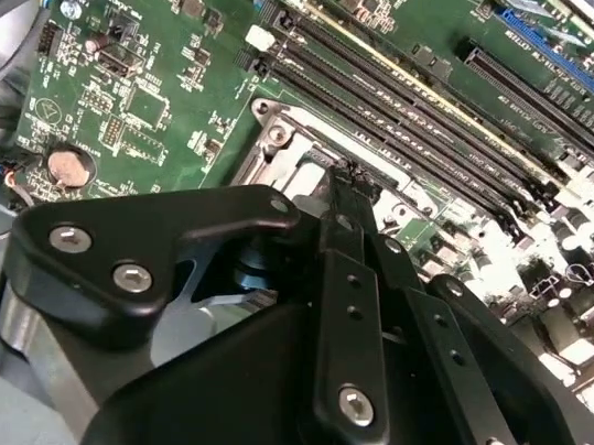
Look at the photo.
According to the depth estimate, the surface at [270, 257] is 4.3 inches from the camera.
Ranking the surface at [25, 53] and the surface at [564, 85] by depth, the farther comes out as the surface at [25, 53].
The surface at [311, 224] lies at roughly 4.8 inches from the camera.
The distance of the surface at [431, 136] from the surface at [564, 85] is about 2.3 inches.
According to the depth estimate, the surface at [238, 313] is 10.3 inches from the camera.
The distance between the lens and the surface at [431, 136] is 7.5 inches.
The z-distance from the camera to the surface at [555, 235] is 8.4 inches.
